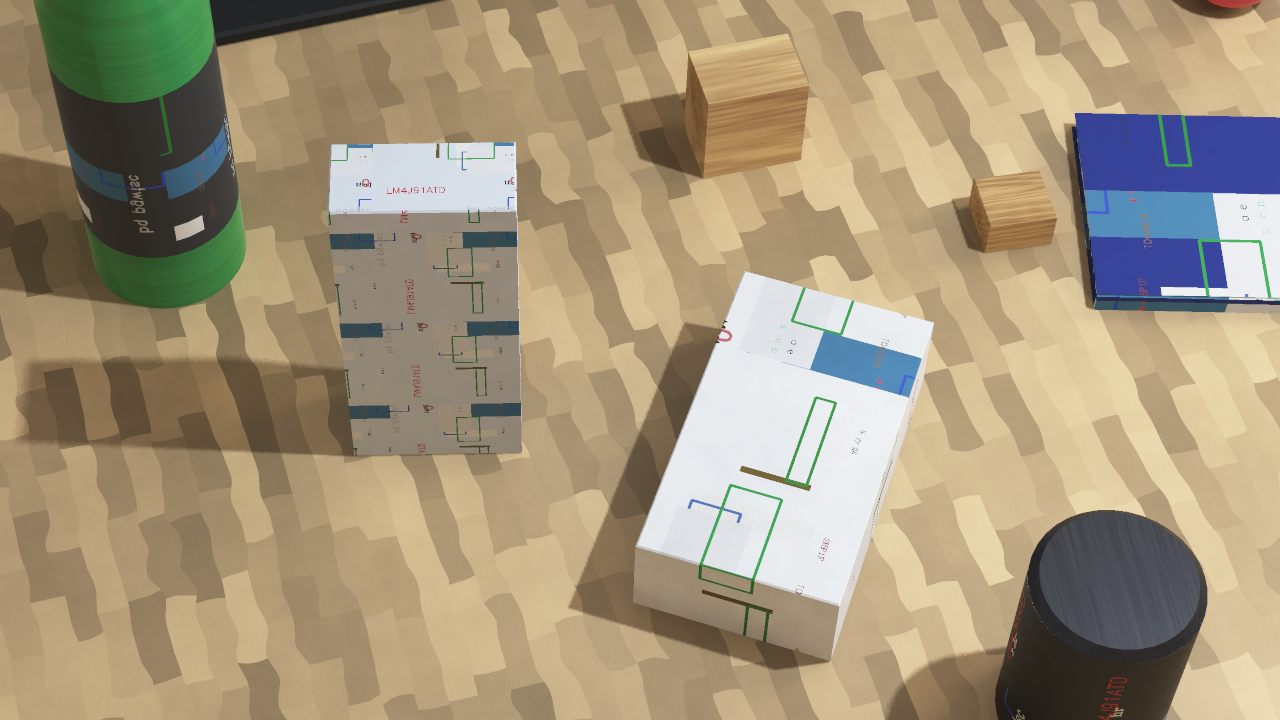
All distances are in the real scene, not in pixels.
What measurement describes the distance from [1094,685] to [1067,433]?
205 millimetres

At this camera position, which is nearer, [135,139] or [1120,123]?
[135,139]

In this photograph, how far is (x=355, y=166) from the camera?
1100 mm

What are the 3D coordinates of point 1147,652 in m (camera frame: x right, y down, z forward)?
(0.205, 0.118, 1.050)

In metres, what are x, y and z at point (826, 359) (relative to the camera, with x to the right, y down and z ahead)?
(0.087, 0.000, 1.208)

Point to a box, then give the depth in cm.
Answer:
(782, 465), 117.2 cm

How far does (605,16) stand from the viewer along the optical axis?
1403 millimetres

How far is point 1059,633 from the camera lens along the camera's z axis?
105.6 cm

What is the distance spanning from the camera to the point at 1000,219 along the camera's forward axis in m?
1.297

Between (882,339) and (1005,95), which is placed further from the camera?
(1005,95)

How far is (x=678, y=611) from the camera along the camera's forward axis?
1.177 meters

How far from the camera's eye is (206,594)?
118.2 cm

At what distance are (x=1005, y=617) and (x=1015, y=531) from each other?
0.155 feet

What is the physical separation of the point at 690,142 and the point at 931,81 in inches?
5.38

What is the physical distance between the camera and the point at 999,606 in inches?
46.78

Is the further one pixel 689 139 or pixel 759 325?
pixel 689 139

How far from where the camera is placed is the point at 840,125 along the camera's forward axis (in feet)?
4.464

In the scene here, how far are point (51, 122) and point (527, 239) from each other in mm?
259
